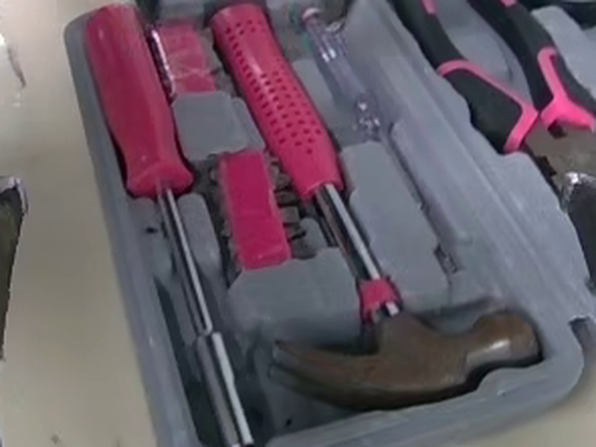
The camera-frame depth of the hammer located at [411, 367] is 22.2 cm.
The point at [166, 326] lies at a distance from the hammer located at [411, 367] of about 7.0 cm.
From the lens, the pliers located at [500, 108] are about 28.7 cm away.
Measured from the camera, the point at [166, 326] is 23.2 cm away.
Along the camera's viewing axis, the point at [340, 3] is 25.7 cm out.
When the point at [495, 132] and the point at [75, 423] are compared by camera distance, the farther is the point at [495, 132].
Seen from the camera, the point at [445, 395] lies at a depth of 22.2 cm.
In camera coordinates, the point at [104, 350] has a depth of 24.3 cm.
